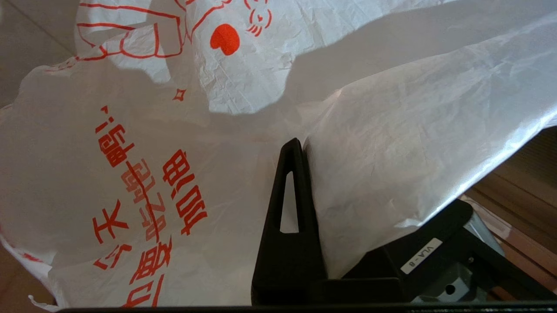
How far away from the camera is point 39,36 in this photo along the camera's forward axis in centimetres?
51.4

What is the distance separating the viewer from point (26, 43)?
1.674 feet

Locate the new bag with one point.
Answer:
(174, 174)
